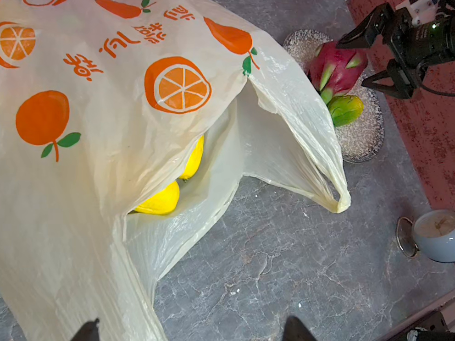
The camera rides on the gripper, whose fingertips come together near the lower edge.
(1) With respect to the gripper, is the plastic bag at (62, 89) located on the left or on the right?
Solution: My answer: left.
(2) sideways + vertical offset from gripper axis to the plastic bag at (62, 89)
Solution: Go 97 millimeters left and 27 millimeters up.
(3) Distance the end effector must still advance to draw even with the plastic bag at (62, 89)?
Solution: About 169 millimeters along the axis.
